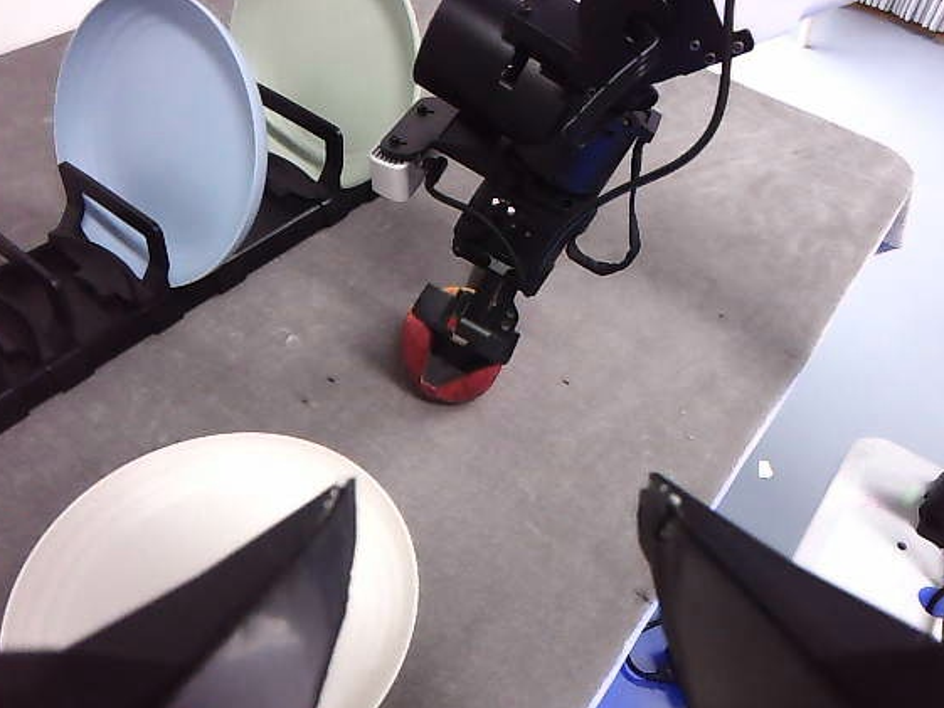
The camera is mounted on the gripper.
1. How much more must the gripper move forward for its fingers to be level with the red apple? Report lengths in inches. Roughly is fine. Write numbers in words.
Fourteen inches.
